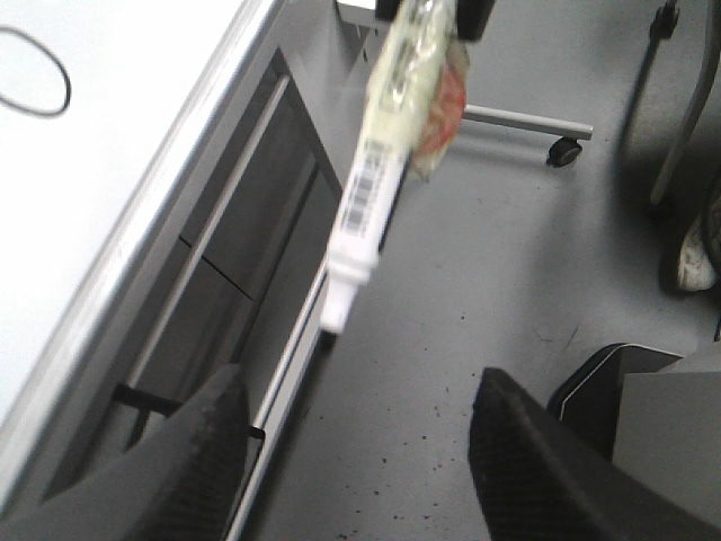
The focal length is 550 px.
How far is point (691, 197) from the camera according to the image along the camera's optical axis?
3.576ft

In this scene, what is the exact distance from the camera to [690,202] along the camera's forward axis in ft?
3.57

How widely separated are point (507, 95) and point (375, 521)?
927 millimetres

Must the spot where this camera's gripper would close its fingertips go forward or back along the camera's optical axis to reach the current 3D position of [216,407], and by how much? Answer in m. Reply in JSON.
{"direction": "back", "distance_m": 0.025}

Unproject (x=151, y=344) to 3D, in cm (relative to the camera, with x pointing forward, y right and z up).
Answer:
(42.1, -15.8, -7.2)

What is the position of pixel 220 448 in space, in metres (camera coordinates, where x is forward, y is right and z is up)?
(0.093, -0.023, -0.033)

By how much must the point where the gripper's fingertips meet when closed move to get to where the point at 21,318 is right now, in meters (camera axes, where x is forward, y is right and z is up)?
(0.173, -0.175, -0.003)

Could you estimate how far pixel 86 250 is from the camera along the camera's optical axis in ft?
1.02

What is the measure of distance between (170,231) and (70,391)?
0.377 ft

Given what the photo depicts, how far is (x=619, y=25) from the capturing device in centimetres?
128.8

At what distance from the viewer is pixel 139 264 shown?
1.095 ft

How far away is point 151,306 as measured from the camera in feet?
1.35

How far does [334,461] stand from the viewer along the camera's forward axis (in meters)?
1.02

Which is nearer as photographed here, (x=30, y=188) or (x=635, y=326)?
(x=30, y=188)

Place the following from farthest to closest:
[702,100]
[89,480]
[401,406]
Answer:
[401,406] → [702,100] → [89,480]

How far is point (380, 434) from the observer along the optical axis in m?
1.03

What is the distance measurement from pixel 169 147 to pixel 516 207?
3.045ft

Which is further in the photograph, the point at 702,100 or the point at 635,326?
the point at 635,326

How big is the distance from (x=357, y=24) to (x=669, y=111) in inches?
35.23

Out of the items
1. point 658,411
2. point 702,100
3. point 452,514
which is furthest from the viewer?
point 452,514

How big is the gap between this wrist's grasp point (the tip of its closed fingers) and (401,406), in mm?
963

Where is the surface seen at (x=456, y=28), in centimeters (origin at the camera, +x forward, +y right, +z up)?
(14.1, 2.4, 5.5)

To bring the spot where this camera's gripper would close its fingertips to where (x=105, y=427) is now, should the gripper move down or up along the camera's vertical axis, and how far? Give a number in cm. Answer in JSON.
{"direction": "down", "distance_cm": 9.3}

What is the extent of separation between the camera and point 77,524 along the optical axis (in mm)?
61

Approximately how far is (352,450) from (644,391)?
511mm

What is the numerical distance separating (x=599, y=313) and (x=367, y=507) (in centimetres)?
54.6

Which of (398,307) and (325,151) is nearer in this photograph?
(325,151)
